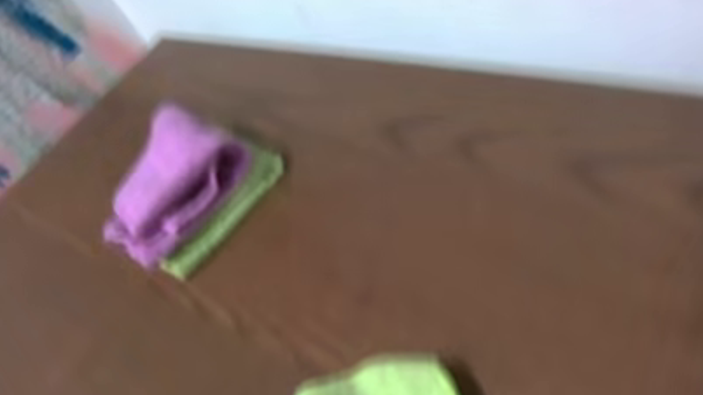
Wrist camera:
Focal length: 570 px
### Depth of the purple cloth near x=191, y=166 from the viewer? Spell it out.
fifty-four centimetres

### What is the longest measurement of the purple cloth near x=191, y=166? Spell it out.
fifteen centimetres

